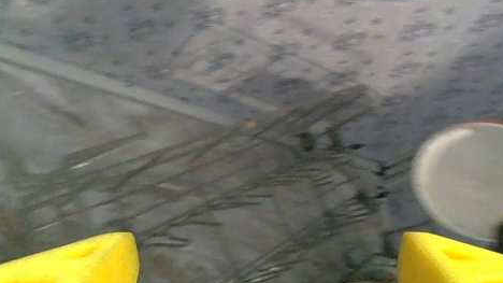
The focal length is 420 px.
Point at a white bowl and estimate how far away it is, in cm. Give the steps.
Location: (479, 172)
Opposite edges: (477, 122), (501, 221)
Size in the image = sqrt((501 - 477)**2 + (221 - 122)**2) = 102 px
Actual size ~ 8.8 cm
Depth = focal length * actual size / size in the image = 420 * 8.8 / 102 = 36.2 cm
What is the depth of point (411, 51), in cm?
57.6
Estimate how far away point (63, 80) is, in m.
0.536
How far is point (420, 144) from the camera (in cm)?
83.6
